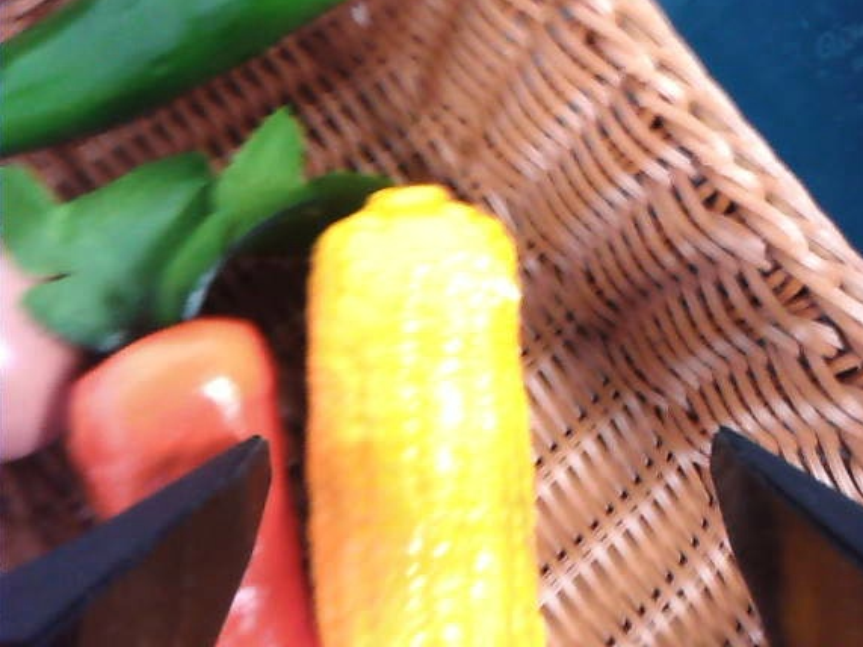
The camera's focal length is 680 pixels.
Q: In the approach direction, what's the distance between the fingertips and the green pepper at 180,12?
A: About 5.5 cm.
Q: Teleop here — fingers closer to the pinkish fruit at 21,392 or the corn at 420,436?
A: The corn.
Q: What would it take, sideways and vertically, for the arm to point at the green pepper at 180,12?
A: Left: 6.9 cm; up: 7.4 cm.
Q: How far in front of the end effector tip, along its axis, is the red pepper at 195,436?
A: About 0.7 cm.
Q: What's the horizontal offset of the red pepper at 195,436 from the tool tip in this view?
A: Left: 5.7 cm.
